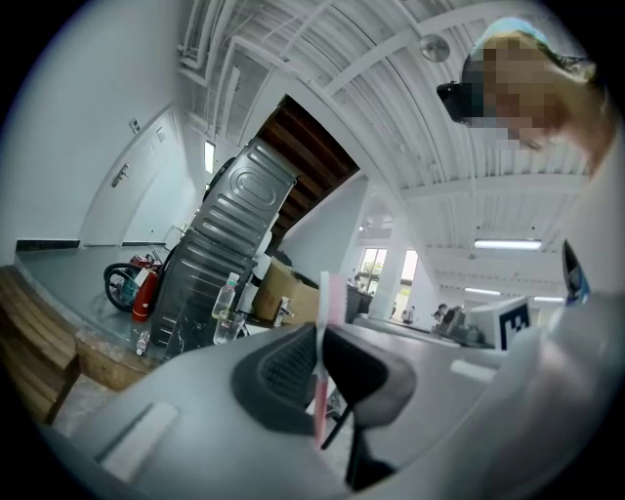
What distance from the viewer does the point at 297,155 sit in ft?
5.56

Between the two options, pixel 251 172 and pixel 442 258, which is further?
pixel 442 258

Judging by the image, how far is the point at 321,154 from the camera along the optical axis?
5.683 ft

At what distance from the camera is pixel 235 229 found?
92.8 centimetres

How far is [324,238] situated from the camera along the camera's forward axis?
6.259 ft

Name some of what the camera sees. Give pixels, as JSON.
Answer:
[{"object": "pink toothbrush", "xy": [330, 299]}]

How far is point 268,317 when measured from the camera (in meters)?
0.96

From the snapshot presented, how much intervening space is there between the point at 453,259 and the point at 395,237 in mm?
2333

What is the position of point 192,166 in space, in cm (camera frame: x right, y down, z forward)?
(-292.7, -201.4, 263.0)

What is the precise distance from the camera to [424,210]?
7.049 feet

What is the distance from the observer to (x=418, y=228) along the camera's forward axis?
2603mm

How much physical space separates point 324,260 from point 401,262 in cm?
113.8

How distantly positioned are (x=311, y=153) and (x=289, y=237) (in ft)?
4.82

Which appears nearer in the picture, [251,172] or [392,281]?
[251,172]

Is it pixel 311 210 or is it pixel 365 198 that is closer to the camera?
pixel 365 198

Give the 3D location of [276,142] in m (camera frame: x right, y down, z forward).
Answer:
(-0.483, -1.357, 1.565)

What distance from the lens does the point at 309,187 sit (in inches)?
80.08

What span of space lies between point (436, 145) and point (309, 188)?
169.8 centimetres
